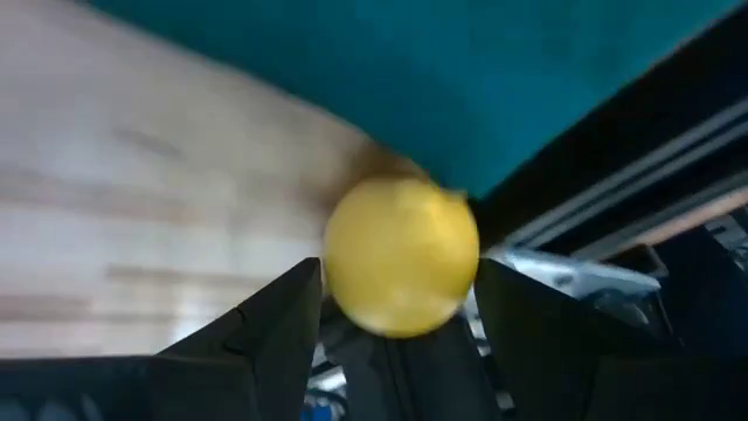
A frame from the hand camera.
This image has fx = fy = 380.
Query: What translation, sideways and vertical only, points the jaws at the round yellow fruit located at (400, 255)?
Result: left 0.4 cm, up 1.3 cm
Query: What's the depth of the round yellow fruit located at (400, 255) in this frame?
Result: 9.3 cm
